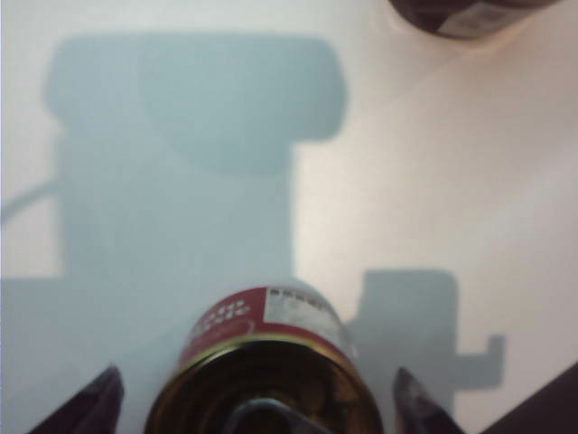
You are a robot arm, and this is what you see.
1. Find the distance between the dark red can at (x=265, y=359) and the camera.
Approx. 0.089 meters
